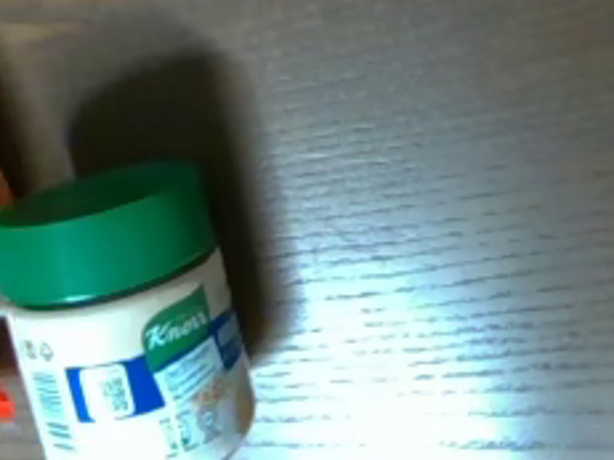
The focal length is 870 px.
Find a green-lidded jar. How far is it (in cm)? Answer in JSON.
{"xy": [104, 251], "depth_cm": 23.2}
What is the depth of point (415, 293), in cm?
27.4
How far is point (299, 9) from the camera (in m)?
0.266
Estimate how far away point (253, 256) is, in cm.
28.7
